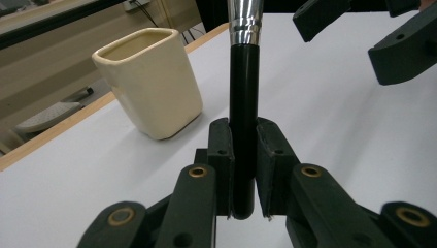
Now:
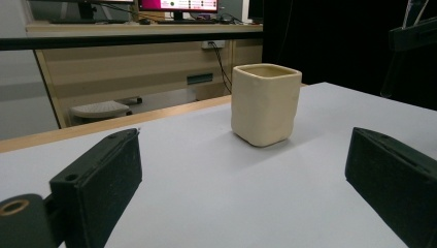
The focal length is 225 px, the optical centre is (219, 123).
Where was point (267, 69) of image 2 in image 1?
[145, 37]
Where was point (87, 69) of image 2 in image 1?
[0, 83]
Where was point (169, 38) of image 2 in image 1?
[74, 15]
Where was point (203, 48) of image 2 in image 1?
[127, 10]
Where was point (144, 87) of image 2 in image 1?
[81, 78]
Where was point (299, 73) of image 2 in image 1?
[174, 34]
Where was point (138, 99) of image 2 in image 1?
[88, 90]
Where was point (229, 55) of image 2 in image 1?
[160, 8]
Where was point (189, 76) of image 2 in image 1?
hidden
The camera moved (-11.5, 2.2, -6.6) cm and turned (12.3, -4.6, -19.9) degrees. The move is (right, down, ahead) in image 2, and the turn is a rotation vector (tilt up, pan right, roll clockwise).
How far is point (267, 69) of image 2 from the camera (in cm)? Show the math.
Same point in image 1: (145, 37)
Lens distortion: small
Corrected for the turn = (145, 37) rotated by (-12.3, 4.6, 19.9) degrees = (191, 74)
Parallax in x = 191 - 267 = -76 px
Pixels from centre = 191 - 219 = -28 px
Depth = (focal length × move right - pixels from centre × move ahead) / parallax = (225 × (-11.5) - (-28) × (-6.6)) / (-76) = (-2587.5 - 184.8) / (-76) = -2772.3 / (-76) = 36.5 cm
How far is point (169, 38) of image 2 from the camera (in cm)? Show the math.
Same point in image 1: (74, 15)
Lens distortion: small
Corrected for the turn = (74, 15) rotated by (-12.3, 4.6, 19.9) degrees = (141, 38)
Parallax in x = 141 - 169 = -28 px
Pixels from centre = 141 - 219 = -78 px
Depth = (focal length × move right - pixels from centre × move ahead) / parallax = (225 × (-11.5) - (-78) × (-6.6)) / (-28) = (-2587.5 - 514.8) / (-28) = -3102.3 / (-28) = 110.8 cm
